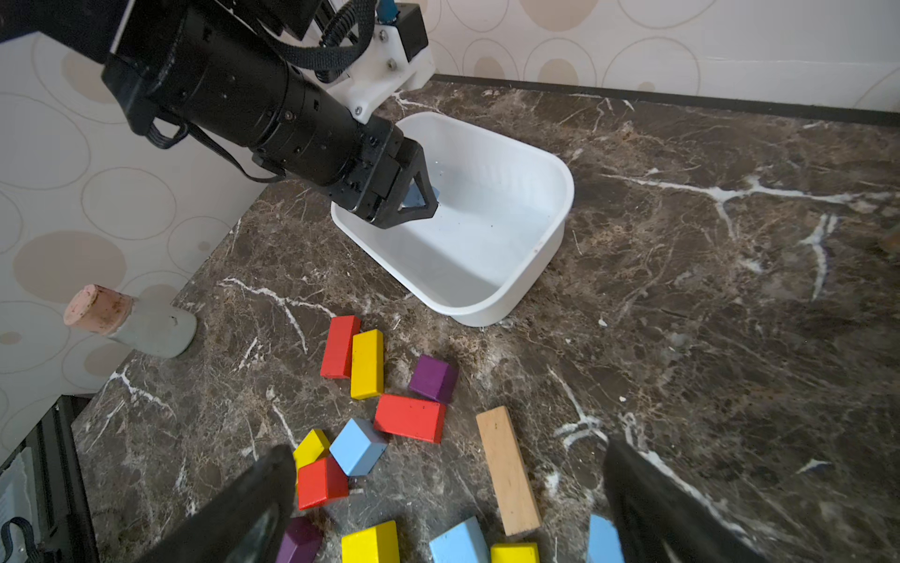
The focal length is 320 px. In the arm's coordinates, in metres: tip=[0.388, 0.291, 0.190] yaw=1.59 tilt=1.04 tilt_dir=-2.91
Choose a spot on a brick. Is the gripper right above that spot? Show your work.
Brick: at (423, 193)
Spot straight below the gripper: (527, 473)
Gap right in the image ≈ -0.057 m
Gap up in the image ≈ 0.199 m
Image right, in the arm's axes = (cos(yaw), sin(yaw)) = (cos(1.59), sin(1.59)) = (-0.019, 1.000)
Image up, in the arm's axes = (-sin(yaw), cos(yaw)) = (-1.000, -0.019)
Move = gap right * image right + gap up * image up = -0.057 * (-0.019, 1.000) + 0.199 * (-1.000, -0.019) = (-0.198, -0.061) m
Goal = tip + move = (0.388, 0.291) + (-0.198, -0.061) = (0.190, 0.230) m
Length of the move = sqrt((-0.198)^2 + (-0.061)^2) = 0.207 m
Lined up (within 0.02 m)? 0.207 >= 0.02, so no
